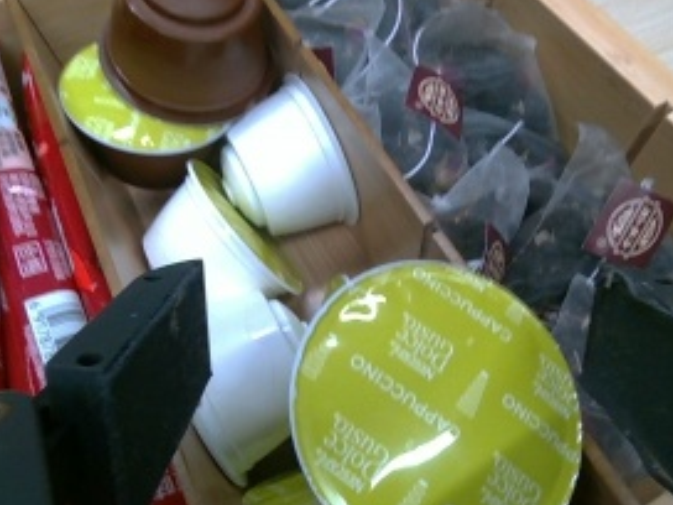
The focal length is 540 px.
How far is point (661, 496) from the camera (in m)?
0.096
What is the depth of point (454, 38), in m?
0.165
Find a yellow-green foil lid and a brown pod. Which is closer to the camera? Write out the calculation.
Yellow-green foil lid: pixel (436, 412), depth ≈ 9.2 cm
Brown pod: pixel (186, 60), depth ≈ 14.8 cm
Compare the depths: 9.2 < 14.8
Answer: yellow-green foil lid
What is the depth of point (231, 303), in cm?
14.3
